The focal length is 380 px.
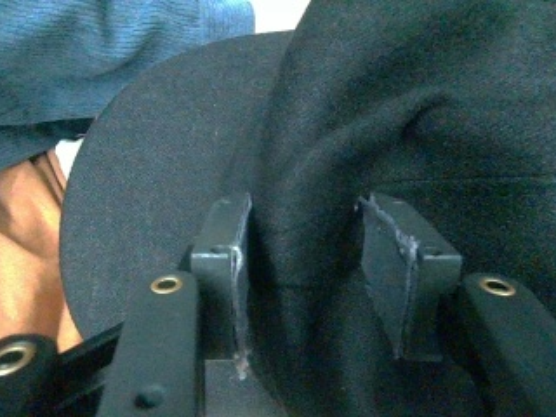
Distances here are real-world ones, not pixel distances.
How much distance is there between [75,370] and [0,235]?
0.308 m

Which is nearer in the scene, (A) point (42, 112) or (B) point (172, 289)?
(B) point (172, 289)

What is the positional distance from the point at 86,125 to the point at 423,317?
1.173 feet

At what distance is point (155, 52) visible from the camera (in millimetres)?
286

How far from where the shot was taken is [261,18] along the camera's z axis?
31.7 cm

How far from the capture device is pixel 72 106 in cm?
30.5

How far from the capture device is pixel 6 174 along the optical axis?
13.02 inches

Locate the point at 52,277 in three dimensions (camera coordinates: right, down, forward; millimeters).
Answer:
(-194, 59, 320)

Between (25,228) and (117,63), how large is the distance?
0.553 feet

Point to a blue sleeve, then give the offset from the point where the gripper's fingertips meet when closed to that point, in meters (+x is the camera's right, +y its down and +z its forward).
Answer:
[33,59], offset (-0.175, -0.109, 0.142)

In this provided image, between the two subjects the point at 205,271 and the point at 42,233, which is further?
the point at 42,233

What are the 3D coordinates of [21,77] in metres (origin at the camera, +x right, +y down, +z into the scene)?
(-0.186, -0.095, 0.268)

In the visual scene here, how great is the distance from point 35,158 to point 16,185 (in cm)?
3.2

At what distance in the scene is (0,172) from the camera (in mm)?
330

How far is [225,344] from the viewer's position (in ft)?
0.265

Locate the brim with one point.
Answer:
(145,174)

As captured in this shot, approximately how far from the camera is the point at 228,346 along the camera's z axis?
0.266 feet

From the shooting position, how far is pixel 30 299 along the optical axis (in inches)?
11.89

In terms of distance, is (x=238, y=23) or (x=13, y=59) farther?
(x=238, y=23)
